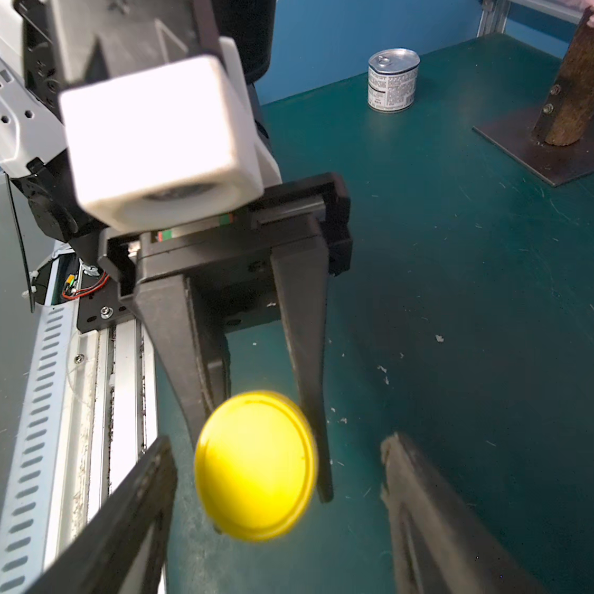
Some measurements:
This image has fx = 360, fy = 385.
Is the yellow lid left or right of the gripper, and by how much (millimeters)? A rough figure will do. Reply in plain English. 5 mm left.
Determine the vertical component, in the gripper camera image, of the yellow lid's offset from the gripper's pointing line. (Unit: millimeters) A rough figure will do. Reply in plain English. The yellow lid is 3 mm up.
